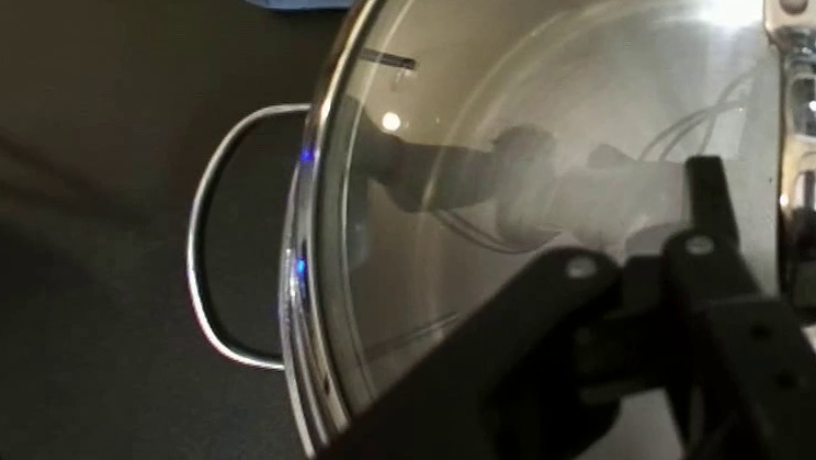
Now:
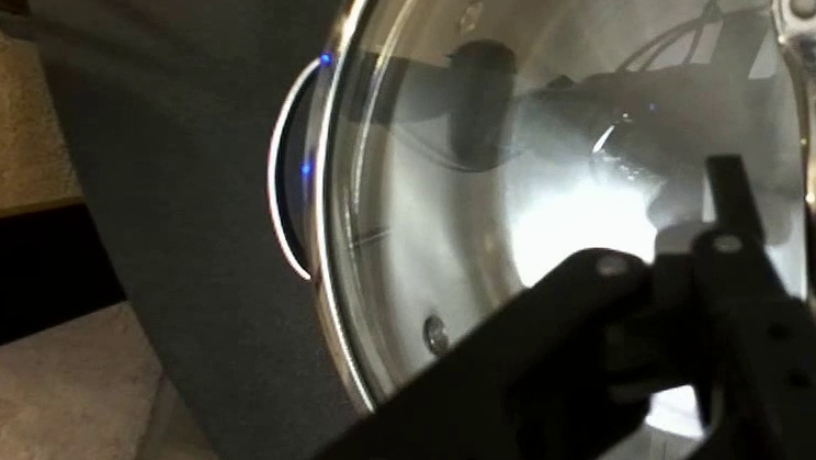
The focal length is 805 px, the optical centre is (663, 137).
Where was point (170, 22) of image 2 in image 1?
[71, 151]
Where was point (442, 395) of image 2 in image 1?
on the gripper
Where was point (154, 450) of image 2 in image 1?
out of view
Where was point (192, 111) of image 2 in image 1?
[91, 243]
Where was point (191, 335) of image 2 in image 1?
out of view
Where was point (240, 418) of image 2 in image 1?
out of view
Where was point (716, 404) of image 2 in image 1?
on the gripper
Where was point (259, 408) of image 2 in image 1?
out of view
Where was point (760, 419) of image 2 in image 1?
on the gripper
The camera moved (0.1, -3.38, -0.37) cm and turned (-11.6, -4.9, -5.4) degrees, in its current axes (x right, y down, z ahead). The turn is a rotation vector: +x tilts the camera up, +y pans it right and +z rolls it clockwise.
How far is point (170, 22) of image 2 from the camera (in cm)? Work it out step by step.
Same point in image 1: (71, 151)
Lens distortion: small
Without the rotation = (71, 151) rotated by (11.6, 4.9, 5.4) degrees = (168, -61)
Disparity in y = -61 − 22 = -83 px
Pixels from centre = -61 − 137 = -198 px
Depth = (focal length × move down − pixels from centre × move ahead) ÷ disparity = (805 × (-3.38) − (-198) × (-0.37)) ÷ (-83) = (-2720.9 − 73.26) ÷ (-83) = -2794.16 ÷ (-83) = 33.7 cm
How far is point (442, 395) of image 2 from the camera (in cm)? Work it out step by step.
Same point in image 1: it moves with the camera, so can't triangulate
Depth by eye ≈ 9.3 cm
